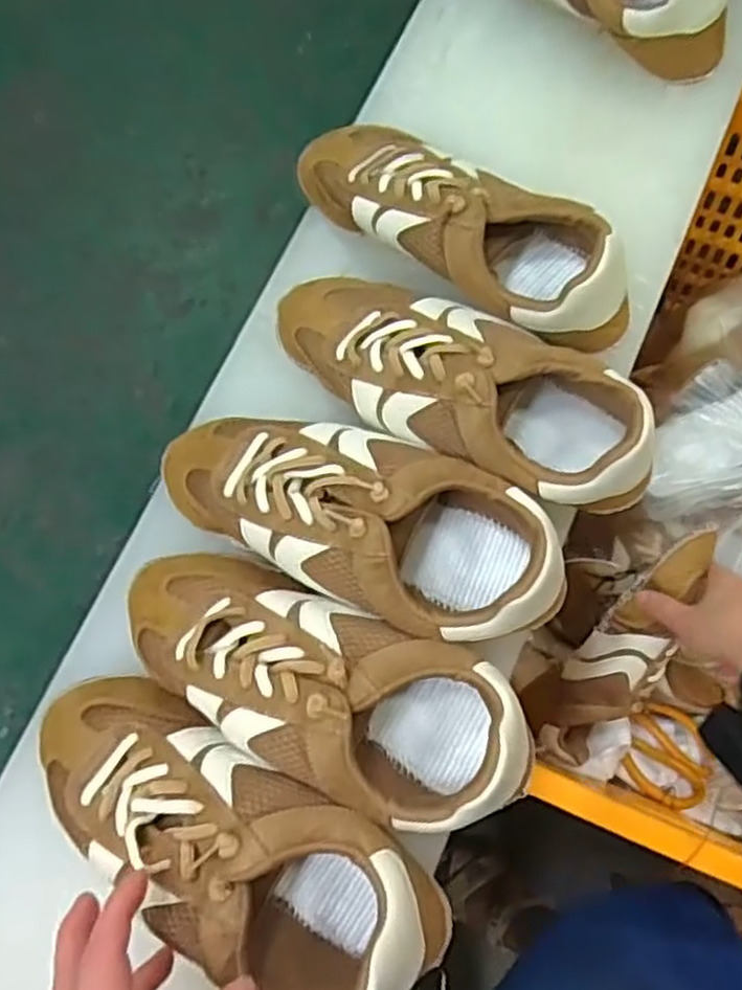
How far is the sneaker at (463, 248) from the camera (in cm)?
47.6
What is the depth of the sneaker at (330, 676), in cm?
40.2
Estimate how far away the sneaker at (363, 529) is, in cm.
42.2
